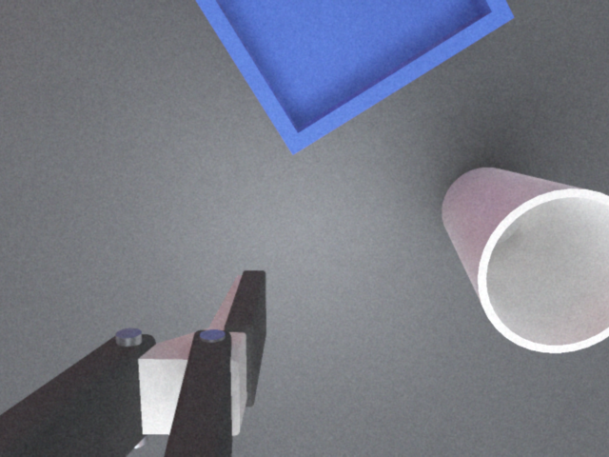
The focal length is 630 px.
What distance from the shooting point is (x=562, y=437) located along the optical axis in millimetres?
376

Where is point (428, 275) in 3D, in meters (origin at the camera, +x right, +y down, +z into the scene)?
(0.069, 0.026, 0.347)

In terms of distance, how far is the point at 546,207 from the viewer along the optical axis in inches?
12.04

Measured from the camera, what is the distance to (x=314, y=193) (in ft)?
1.096

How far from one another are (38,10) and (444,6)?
0.200 metres

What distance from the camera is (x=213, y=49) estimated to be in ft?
1.029

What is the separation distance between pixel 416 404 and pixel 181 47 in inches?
9.39

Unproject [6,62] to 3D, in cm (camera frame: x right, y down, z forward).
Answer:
(-14.9, -8.3, 31.4)

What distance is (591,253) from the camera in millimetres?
271

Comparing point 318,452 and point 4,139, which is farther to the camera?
point 318,452

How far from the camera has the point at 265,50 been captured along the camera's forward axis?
0.311 meters

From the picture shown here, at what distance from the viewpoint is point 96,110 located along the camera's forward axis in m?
0.321

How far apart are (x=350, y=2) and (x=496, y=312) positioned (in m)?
0.164

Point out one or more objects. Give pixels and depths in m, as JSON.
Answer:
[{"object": "cup", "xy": [546, 256], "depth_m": 0.302}]

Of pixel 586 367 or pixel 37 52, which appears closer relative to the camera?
pixel 37 52

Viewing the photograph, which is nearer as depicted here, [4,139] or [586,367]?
[4,139]

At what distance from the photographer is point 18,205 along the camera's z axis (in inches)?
13.12

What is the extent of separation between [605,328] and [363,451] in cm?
18.2
